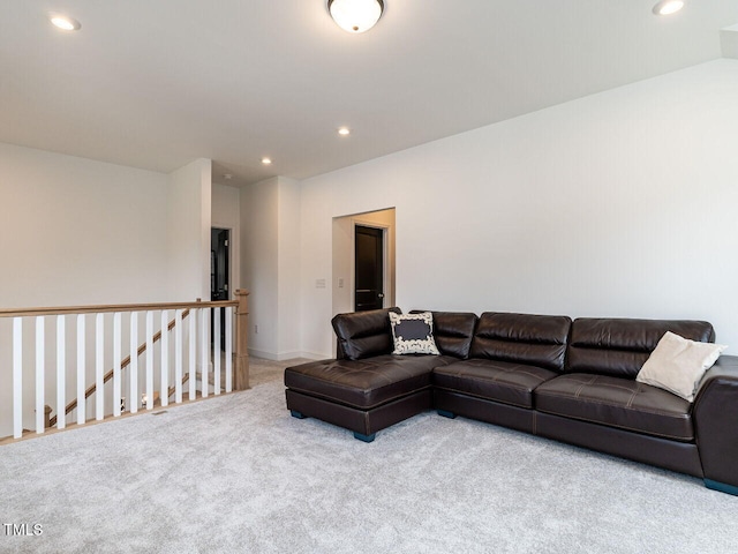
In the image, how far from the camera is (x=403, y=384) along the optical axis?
2.97 m

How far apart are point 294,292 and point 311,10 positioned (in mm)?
4095

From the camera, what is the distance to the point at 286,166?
210 inches

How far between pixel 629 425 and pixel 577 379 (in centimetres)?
52

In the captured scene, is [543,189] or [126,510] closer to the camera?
[126,510]

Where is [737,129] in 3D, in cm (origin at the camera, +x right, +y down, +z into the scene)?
(259, -103, 277)

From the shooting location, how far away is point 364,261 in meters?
6.09

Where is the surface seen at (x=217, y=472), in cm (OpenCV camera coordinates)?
(-89, 115, 231)

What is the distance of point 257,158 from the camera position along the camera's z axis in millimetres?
5000

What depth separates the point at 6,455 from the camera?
2549 millimetres

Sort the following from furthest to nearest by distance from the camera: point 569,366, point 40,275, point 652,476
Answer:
point 40,275, point 569,366, point 652,476

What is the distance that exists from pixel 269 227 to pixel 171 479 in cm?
412

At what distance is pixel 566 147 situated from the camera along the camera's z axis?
3521 mm

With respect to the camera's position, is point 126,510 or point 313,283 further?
point 313,283

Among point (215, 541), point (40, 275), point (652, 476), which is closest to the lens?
point (215, 541)

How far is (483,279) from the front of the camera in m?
4.05

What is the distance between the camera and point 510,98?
135 inches

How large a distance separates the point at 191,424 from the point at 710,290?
404cm

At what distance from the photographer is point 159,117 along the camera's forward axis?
375 cm

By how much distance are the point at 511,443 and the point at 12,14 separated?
4.11 m

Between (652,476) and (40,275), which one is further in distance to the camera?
(40,275)

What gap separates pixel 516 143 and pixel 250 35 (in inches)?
101

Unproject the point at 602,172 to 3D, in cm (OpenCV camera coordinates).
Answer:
(197, -88, 332)
